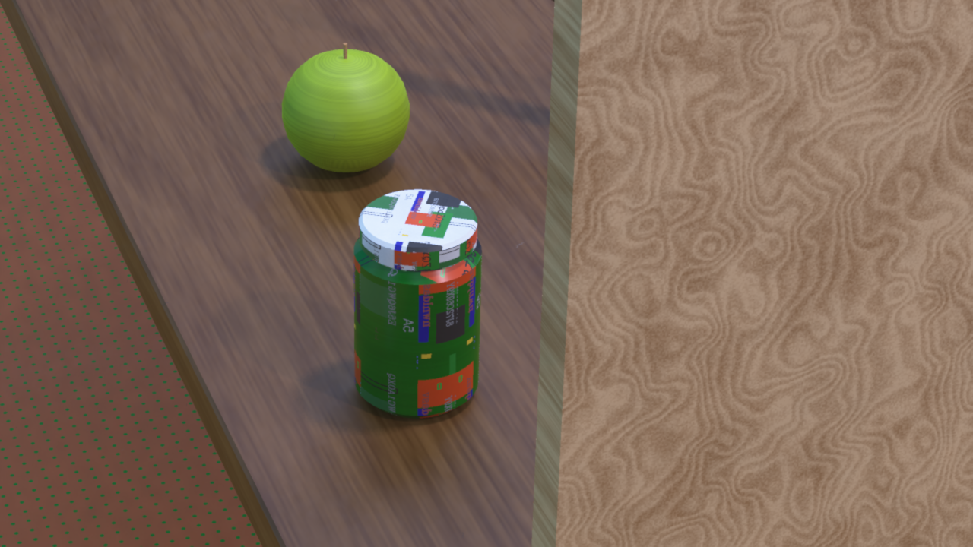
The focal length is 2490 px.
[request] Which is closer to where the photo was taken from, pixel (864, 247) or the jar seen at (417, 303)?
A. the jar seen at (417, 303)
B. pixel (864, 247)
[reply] B
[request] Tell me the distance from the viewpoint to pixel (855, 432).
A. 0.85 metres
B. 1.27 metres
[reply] A
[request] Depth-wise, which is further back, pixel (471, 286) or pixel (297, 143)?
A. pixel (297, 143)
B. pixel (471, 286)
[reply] A
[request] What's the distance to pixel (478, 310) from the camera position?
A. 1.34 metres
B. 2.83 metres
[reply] A
